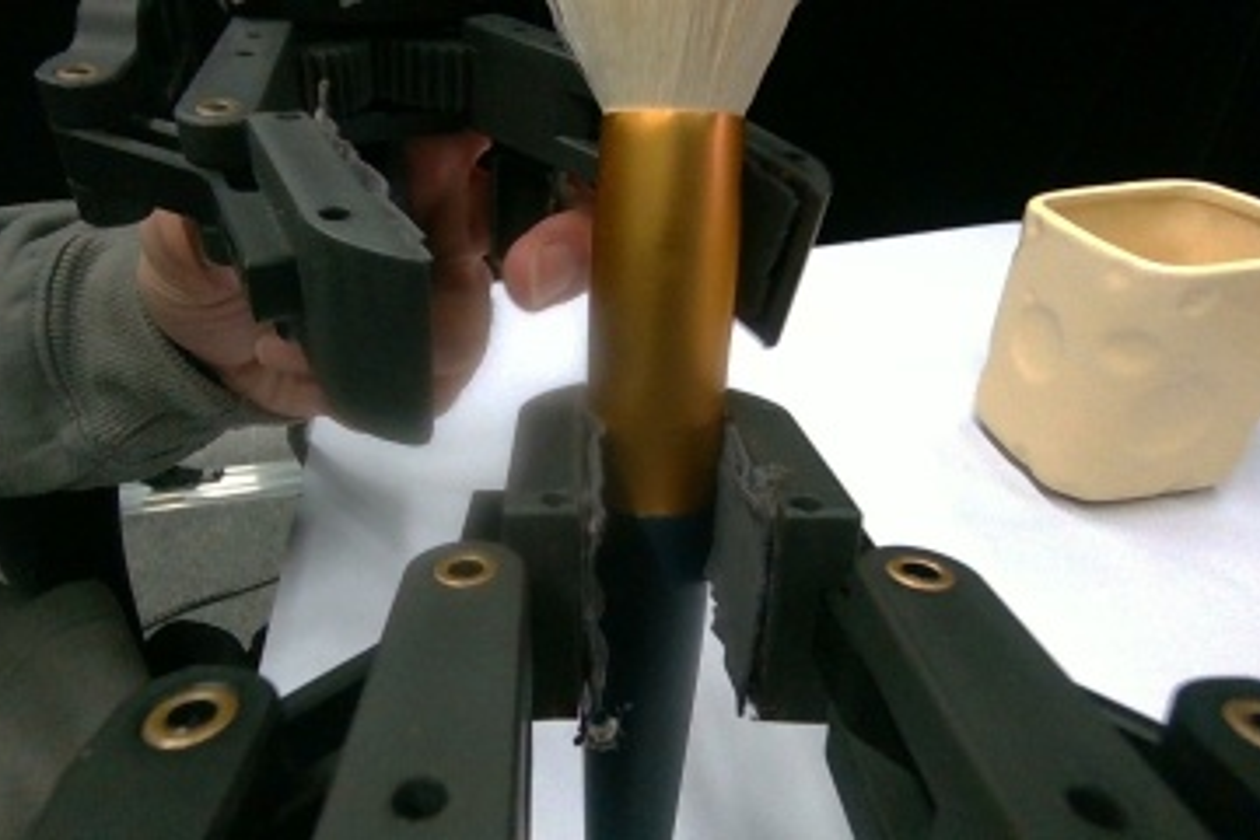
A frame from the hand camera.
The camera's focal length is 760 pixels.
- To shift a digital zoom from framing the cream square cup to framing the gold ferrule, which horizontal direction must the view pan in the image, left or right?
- left
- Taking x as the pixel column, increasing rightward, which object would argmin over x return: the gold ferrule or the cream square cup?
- the gold ferrule
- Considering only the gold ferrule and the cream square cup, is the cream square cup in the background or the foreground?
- the background
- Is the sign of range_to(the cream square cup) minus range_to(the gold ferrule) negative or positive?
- positive
